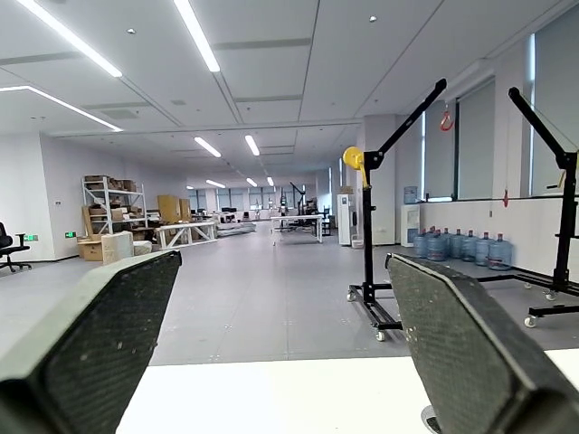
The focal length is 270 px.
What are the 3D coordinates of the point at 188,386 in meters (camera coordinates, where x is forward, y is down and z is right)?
(0.373, 0.203, -0.136)

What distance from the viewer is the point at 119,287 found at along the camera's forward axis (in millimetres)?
64

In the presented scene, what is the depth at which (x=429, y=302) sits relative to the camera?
0.072 meters

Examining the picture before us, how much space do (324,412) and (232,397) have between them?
116 millimetres

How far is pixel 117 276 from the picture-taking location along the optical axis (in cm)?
6.4

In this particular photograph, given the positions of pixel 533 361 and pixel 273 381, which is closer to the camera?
pixel 533 361

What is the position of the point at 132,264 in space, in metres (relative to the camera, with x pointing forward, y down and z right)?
(0.072, 0.007, -0.041)

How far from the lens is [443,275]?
0.067m

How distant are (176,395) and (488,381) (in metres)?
0.396

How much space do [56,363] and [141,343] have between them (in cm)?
2.8

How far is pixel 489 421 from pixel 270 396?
344mm

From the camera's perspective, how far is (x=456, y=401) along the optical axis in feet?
0.201

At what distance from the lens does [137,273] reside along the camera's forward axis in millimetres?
71

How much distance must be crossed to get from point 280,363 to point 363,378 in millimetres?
122

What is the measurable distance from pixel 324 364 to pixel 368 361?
0.220 ft

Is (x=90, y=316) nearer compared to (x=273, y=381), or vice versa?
(x=90, y=316)

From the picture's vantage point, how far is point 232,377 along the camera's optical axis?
15.25 inches

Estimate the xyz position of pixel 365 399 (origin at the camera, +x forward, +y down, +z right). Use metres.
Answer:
(0.332, 0.196, 0.092)

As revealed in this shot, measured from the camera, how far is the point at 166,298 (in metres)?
0.086

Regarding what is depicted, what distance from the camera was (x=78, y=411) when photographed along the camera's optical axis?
0.051m
